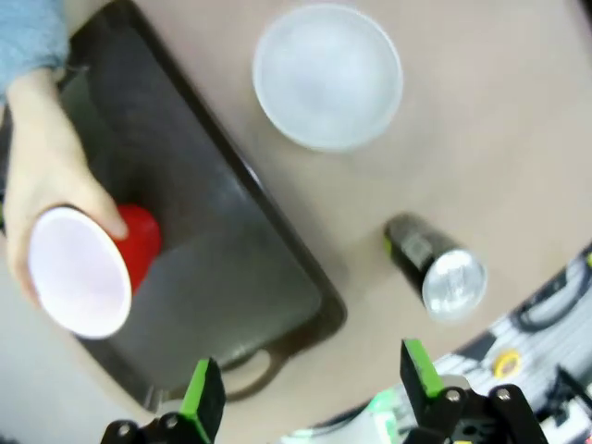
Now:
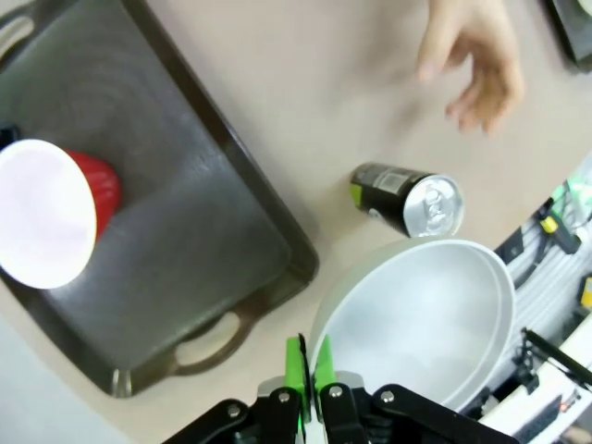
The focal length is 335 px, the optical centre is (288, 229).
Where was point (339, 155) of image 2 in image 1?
[374, 206]
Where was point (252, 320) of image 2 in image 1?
[282, 359]
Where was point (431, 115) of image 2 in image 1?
[473, 160]
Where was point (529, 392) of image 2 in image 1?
[558, 424]
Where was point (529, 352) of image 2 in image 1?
[560, 387]
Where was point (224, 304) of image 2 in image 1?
[257, 342]
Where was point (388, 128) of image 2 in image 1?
[427, 176]
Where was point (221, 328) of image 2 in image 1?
[254, 364]
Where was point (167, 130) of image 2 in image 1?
[203, 182]
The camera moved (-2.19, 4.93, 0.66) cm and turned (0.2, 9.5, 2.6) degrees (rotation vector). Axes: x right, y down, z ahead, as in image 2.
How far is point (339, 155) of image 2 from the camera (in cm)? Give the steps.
In image 1: (374, 206)
Lens distortion: small
Without the rotation = (374, 206) rotated by (-0.2, -9.5, -2.6) degrees = (316, 205)
Disparity in y = 205 - 155 = 50 px
Pixels from centre = 205 - 229 = -24 px
Depth = (focal length * move down - pixels from centre * move ahead) / disparity = (335 * 4.93 - (-24) * 0.66) / 50 = (1651.55 - (-15.84)) / 50 = 1667.39 / 50 = 33.3 cm
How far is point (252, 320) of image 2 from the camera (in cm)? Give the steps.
In image 1: (282, 359)
Lens distortion: too large to triangulate
Depth by eye: about 33.0 cm
